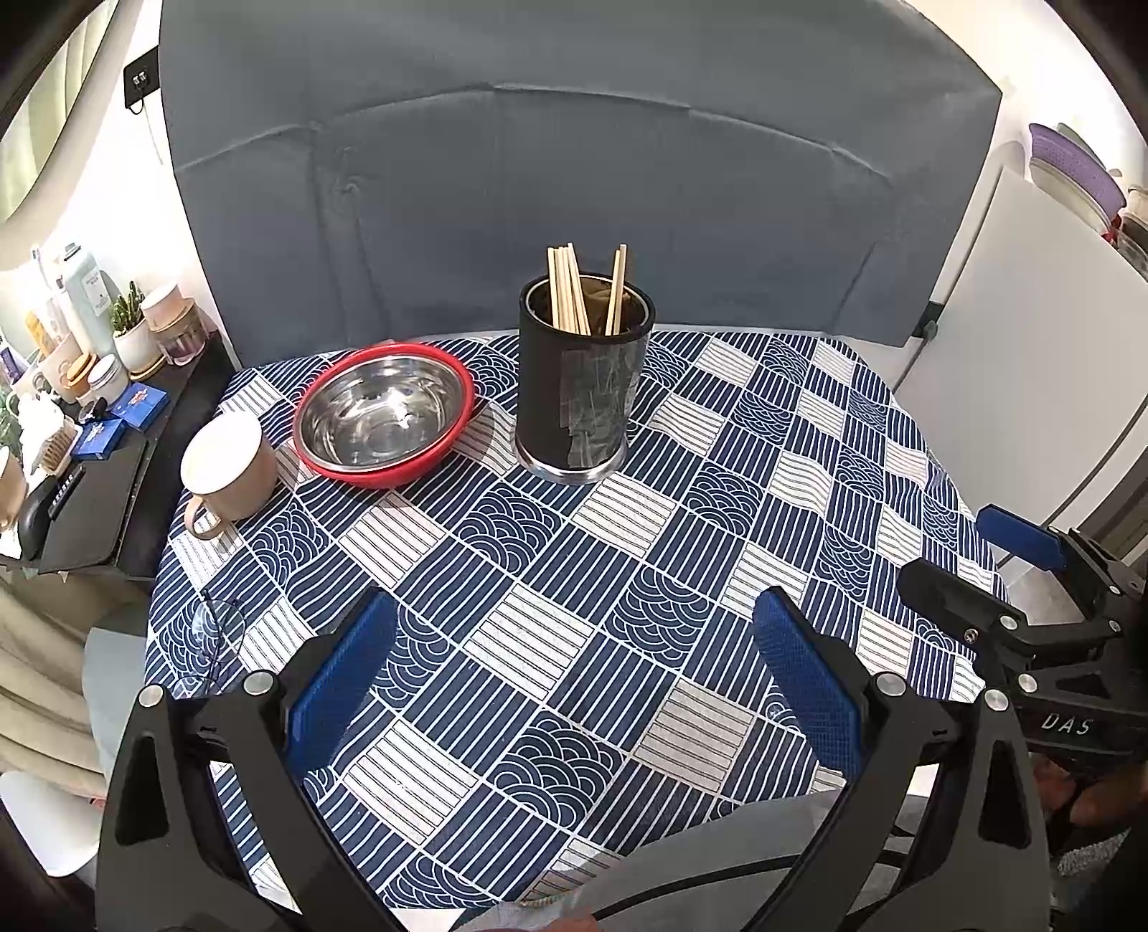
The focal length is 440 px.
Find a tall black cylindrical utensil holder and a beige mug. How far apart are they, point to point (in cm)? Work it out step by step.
Tall black cylindrical utensil holder: at (575, 383), depth ≈ 32.6 cm
Beige mug: at (229, 461), depth ≈ 31.1 cm
Offset in the image plane ≈ 31.9 cm
Depth offset = 32.6 − 31.1 = 1.5 cm
Distance = √(offset in the image plane² + depth offset²) = √(31.9² + 1.5²) = 31.9 cm
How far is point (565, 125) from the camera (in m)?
0.350
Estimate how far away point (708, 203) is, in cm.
44.4
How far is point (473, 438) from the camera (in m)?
0.436
